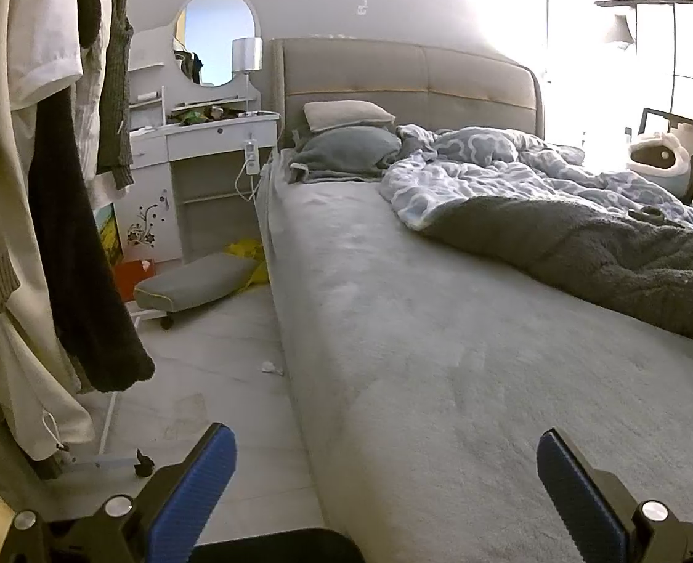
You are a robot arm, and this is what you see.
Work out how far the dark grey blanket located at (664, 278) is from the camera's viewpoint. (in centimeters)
about 36.6 cm

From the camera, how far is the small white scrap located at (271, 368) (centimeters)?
about 101.1 cm

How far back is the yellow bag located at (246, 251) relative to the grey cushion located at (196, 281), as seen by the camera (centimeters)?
about 32.4 cm

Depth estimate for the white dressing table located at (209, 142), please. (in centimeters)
about 144.6 cm

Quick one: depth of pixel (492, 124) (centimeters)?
about 181.6 cm

